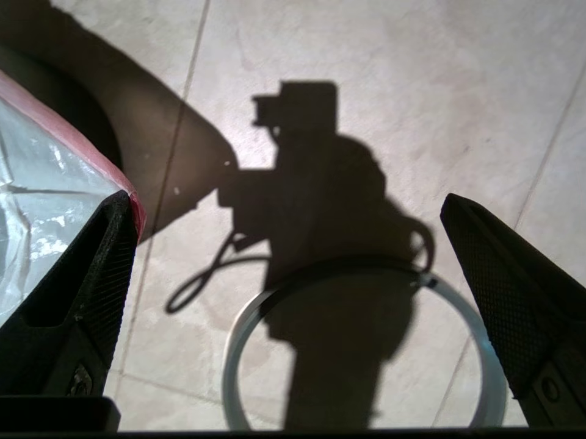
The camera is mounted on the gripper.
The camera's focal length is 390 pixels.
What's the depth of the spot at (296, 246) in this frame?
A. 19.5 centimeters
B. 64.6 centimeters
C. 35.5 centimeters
C
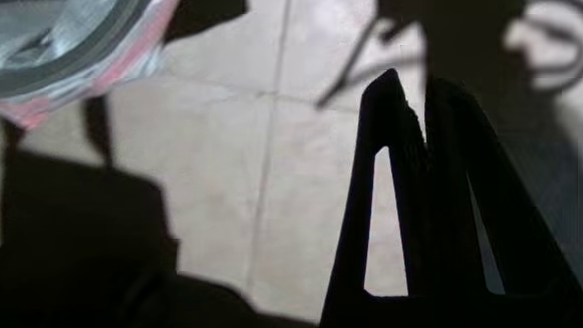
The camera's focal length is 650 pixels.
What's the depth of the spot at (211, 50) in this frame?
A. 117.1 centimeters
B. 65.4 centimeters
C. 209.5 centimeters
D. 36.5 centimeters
B
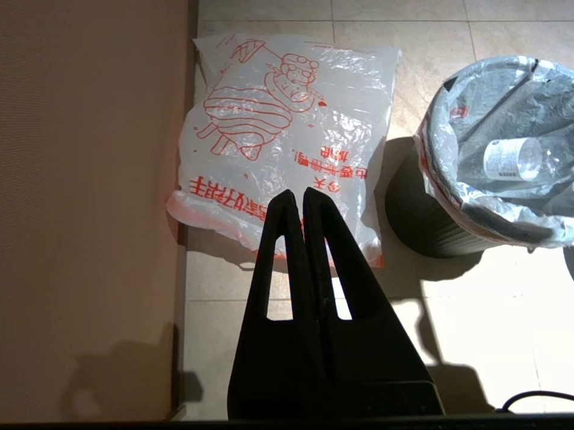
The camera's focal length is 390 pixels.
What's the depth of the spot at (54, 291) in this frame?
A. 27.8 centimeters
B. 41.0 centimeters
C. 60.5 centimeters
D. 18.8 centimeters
A
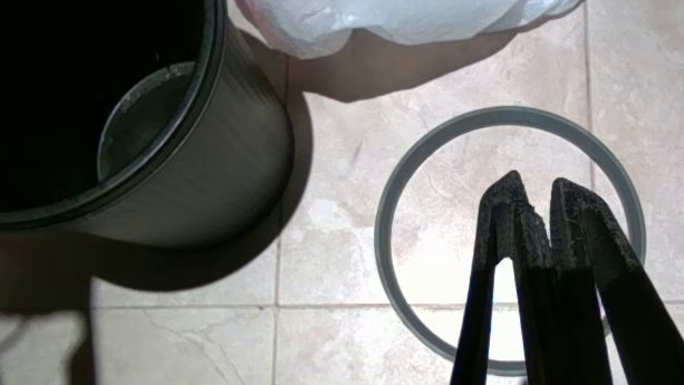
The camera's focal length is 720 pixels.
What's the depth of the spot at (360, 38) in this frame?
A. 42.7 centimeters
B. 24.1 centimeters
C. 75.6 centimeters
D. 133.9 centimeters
C
